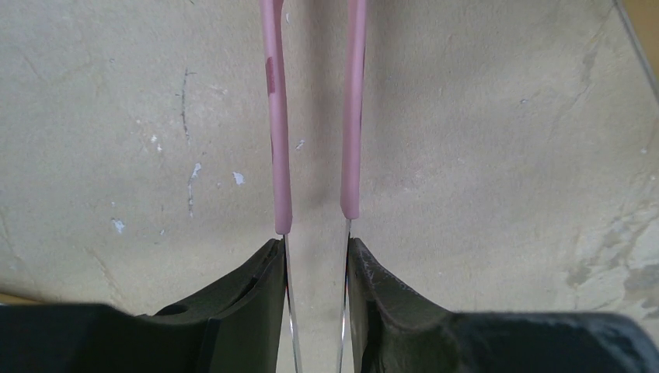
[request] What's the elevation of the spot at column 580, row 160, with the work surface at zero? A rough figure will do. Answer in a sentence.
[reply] Its height is 0.00 m.
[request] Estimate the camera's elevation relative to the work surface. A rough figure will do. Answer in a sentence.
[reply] It's 0.17 m up.
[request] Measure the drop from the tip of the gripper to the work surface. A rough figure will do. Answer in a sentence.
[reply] The tips are 0.04 m up.
